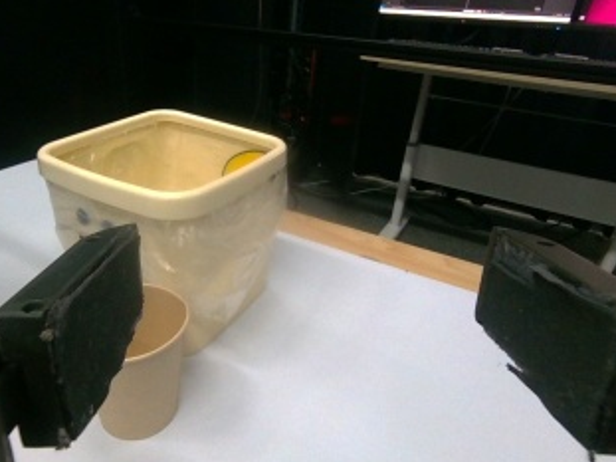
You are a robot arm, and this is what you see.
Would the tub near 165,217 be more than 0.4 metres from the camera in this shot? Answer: no
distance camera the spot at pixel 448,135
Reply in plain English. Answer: In this image, the depth of the spot at pixel 448,135 is roughly 2.01 metres.
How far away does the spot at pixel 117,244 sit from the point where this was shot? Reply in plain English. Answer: The camera depth at the spot at pixel 117,244 is 0.08 metres.
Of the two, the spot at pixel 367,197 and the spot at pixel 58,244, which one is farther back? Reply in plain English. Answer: In this photo, of the spot at pixel 367,197 and the spot at pixel 58,244, the more distant one is the spot at pixel 367,197.
